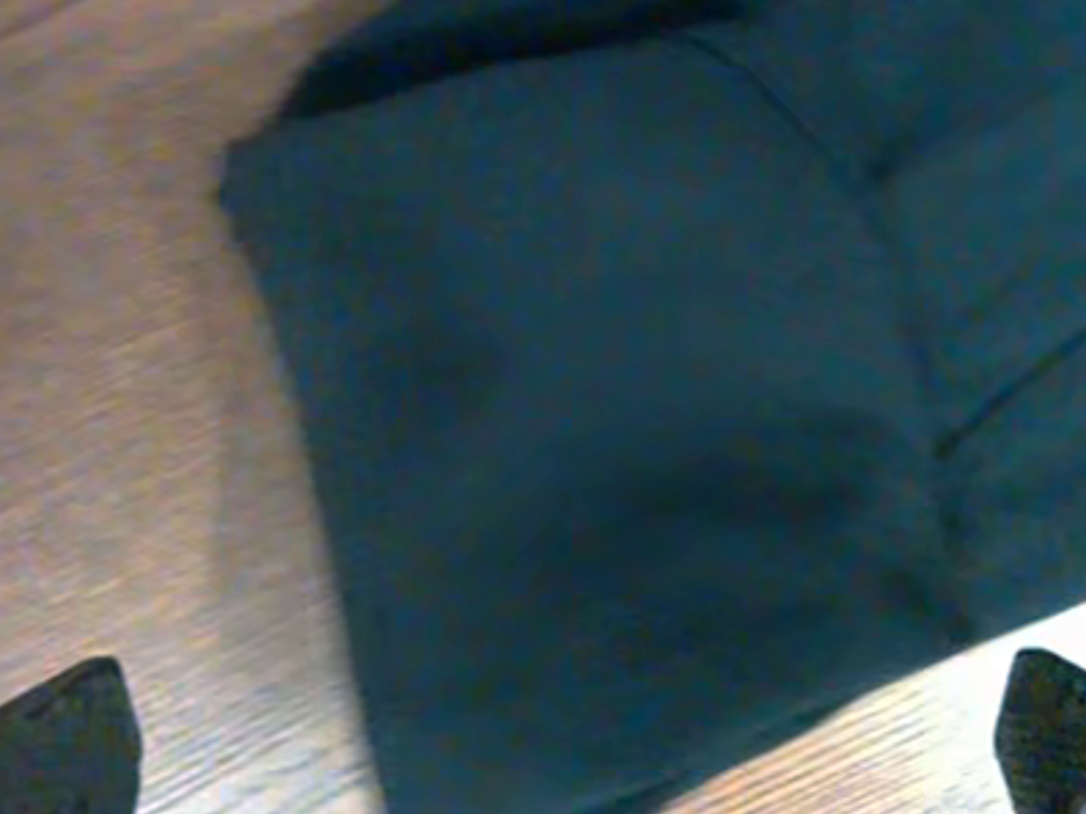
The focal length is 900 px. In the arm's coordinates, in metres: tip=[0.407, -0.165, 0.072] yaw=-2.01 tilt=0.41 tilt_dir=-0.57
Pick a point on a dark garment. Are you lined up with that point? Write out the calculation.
Dark garment: pixel (842, 306)
Where the gripper would land: (548, 563)
Gap right in the image ≈ 0.057 m
Gap up in the image ≈ 0.046 m
Image right, in the arm's axes = (cos(yaw), sin(yaw)) = (cos(-2.01), sin(-2.01)) = (-0.425, -0.905)
Image up, in the arm's axes = (-sin(yaw), cos(yaw)) = (0.905, -0.425)
Move = gap right * image right + gap up * image up = 0.057 * (-0.425, -0.905) + 0.046 * (0.905, -0.425) = (0.017, -0.071) m
Goal = tip + move = (0.407, -0.165) + (0.017, -0.071) = (0.424, -0.236) m
Length of the move = sqrt(0.017^2 + (-0.071)^2) = 0.073 m
Lined up (within 0.02 m)? 0.073 >= 0.02, so no
